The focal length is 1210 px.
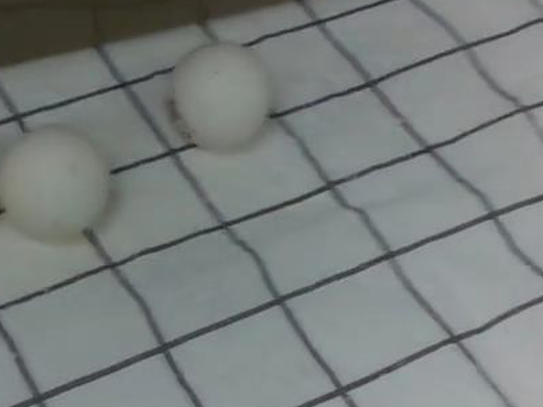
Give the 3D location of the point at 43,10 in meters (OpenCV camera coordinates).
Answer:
(-0.085, -0.073, 0.455)

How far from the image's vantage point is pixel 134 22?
1.625 feet

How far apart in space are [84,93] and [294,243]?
0.346 feet

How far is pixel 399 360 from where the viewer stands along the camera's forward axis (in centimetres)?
43.3

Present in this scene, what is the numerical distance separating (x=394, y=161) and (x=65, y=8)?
0.466 feet

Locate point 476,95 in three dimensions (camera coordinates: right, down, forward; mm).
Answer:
(83, -45, 528)

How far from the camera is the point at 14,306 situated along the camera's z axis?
0.41 m

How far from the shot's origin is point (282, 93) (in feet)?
1.66

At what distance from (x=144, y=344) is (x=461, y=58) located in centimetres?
20.8

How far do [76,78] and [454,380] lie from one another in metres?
0.19

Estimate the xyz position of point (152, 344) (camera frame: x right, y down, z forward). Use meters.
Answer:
(-0.040, 0.048, 0.415)

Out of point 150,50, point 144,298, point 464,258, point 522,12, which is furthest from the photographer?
point 522,12

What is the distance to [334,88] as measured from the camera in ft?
1.69

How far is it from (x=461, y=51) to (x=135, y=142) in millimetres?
156

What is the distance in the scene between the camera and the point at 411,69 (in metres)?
0.53

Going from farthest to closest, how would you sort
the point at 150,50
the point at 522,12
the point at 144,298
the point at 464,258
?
the point at 522,12
the point at 150,50
the point at 464,258
the point at 144,298

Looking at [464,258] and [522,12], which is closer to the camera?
[464,258]

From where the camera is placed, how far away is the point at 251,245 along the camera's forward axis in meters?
0.45

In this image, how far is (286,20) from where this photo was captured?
0.54 m

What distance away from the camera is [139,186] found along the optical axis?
459 mm
